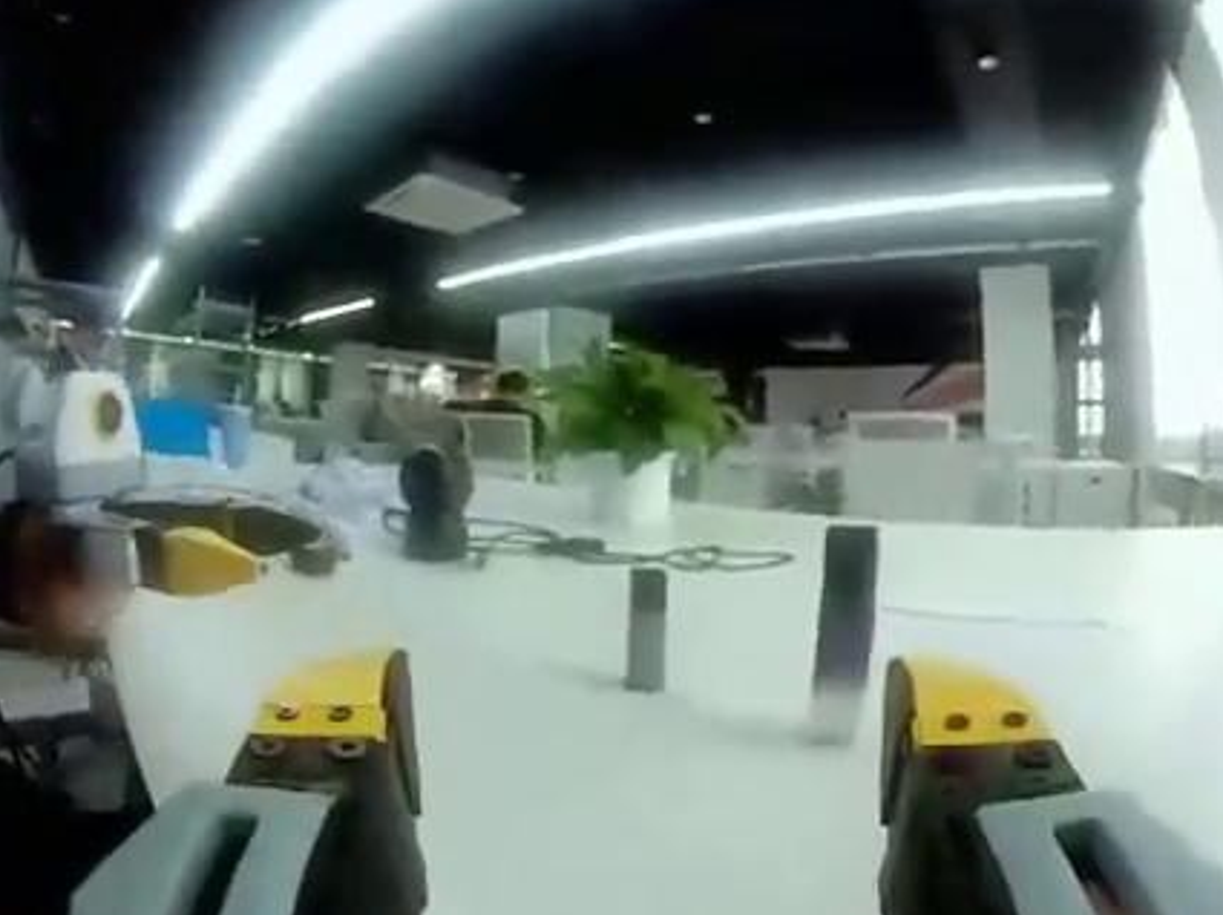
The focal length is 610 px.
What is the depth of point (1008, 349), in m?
4.26
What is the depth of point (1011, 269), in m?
4.32
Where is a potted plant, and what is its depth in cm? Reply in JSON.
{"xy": [625, 410], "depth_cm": 100.2}
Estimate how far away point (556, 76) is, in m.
2.81
